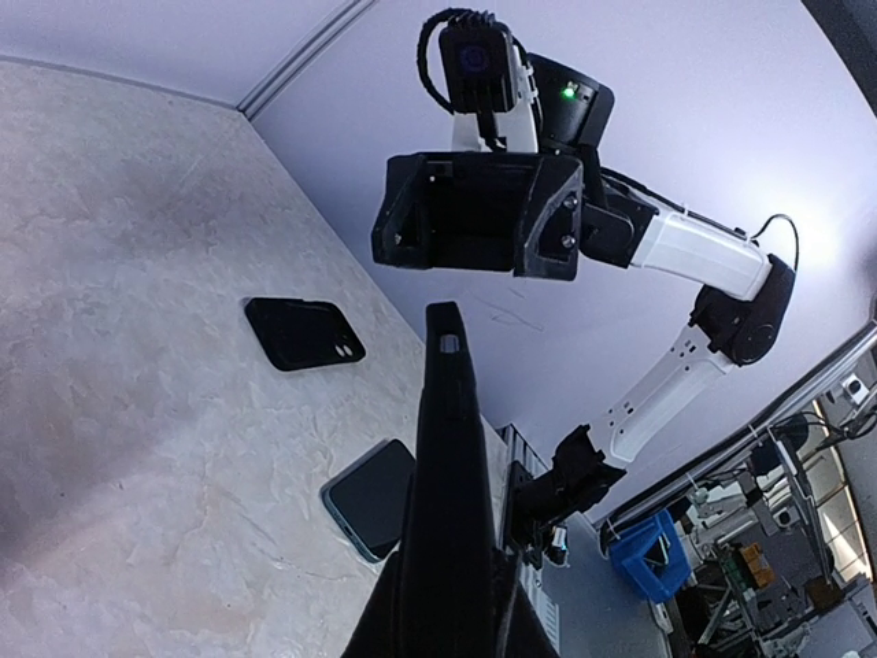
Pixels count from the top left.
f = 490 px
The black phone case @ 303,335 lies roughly 0.40 m from the fingertips.
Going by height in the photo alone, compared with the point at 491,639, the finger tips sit higher.
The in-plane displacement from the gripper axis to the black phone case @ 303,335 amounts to 0.13 m to the left and 0.12 m down.
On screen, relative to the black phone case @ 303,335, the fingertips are lower.
